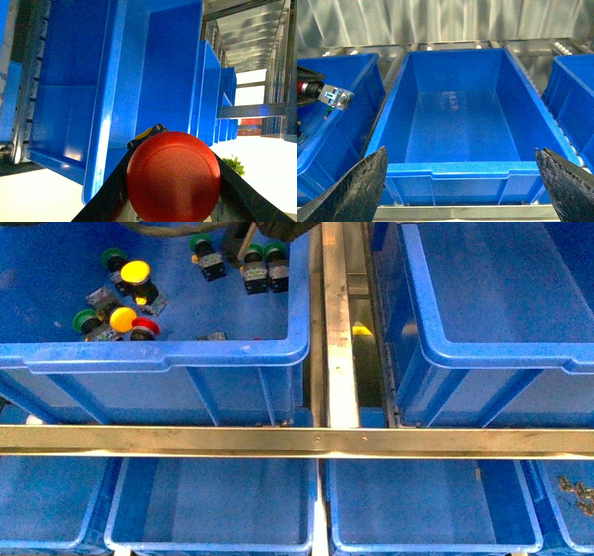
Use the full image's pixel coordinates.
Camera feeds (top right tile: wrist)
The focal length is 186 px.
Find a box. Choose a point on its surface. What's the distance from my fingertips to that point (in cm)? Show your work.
Where the fingertips would meet: at (460, 154), depth: about 10.0 cm
Box: at (471, 174), depth: about 29.6 cm
Ahead = object depth - fingertip depth = 29.6 - 10.0 = 19.6 cm
Right of the fingertips: about 3.3 cm
Down from the fingertips: about 7.7 cm
Total distance = sqrt(ahead^2 + right^2 + down^2) = sqrt(19.6^2 + 3.3^2 + 7.7^2) = 21.3 cm
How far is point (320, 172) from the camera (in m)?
0.360
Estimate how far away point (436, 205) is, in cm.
40.5
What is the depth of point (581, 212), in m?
0.072
